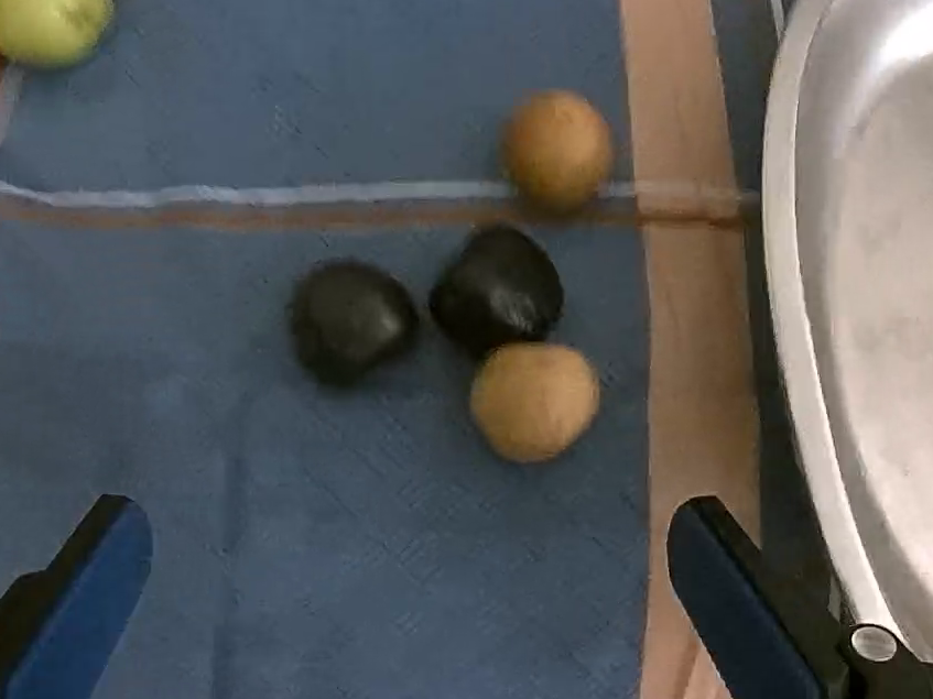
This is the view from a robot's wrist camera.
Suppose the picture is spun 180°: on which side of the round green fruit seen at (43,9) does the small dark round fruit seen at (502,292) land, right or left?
Left

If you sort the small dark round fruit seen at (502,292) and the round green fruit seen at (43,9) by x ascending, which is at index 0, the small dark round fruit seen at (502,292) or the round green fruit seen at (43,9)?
The round green fruit

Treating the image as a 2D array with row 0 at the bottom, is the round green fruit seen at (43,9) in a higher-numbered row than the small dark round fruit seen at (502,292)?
Yes

